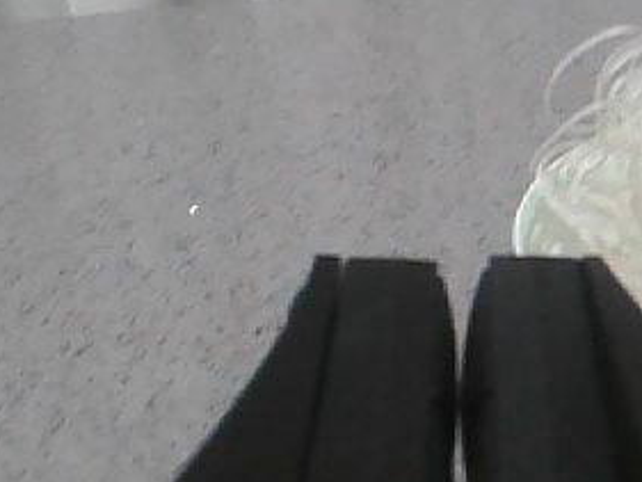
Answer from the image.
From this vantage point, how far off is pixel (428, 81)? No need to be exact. 56 centimeters
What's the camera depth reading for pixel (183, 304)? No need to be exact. 42 centimeters
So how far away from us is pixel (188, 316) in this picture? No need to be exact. 41 centimeters
